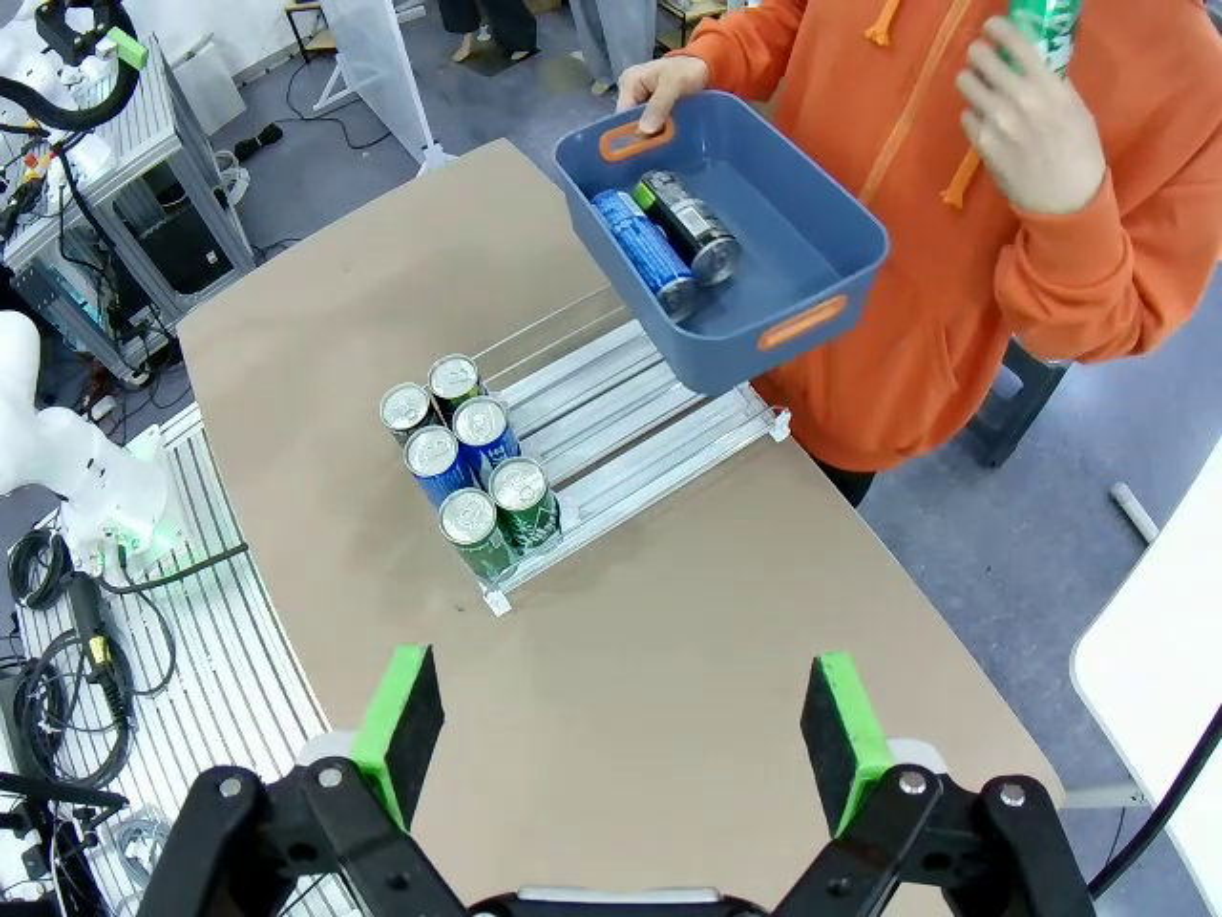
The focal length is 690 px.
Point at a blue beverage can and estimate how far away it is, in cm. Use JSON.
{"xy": [482, 419], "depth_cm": 62.5}
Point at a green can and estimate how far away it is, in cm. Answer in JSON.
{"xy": [520, 488], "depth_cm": 59.6}
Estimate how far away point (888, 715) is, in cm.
63.1
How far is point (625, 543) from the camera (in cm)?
72.0
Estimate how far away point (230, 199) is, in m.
2.128
